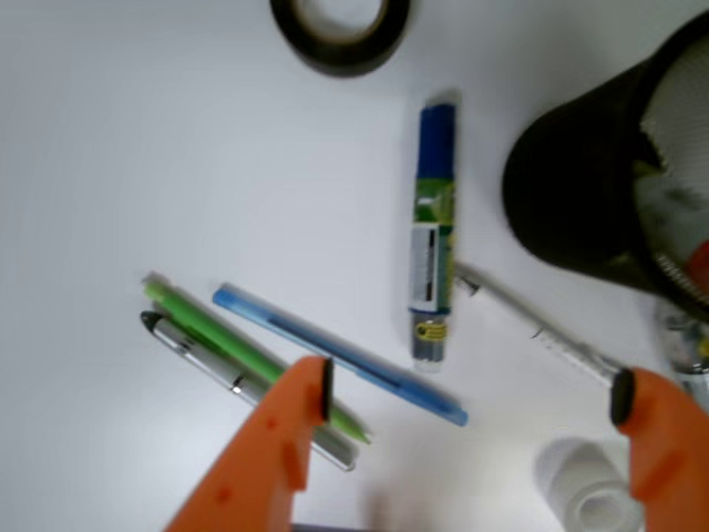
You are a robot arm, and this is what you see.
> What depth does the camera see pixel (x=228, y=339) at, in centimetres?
Approx. 20 centimetres.
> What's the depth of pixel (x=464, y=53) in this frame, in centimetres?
Approx. 19 centimetres.
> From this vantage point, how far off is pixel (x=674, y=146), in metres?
Approx. 0.18 metres.
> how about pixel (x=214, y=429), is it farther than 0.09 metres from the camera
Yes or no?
Yes.
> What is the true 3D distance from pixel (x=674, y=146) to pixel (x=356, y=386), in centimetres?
Approx. 20 centimetres.
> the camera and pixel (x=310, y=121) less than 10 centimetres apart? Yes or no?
No.
